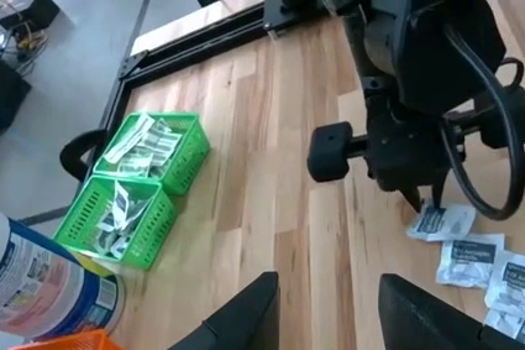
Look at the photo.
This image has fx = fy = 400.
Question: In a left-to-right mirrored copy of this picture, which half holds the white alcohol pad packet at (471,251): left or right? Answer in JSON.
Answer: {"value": "left"}

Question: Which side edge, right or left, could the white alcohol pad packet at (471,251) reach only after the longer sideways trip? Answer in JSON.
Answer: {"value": "left"}

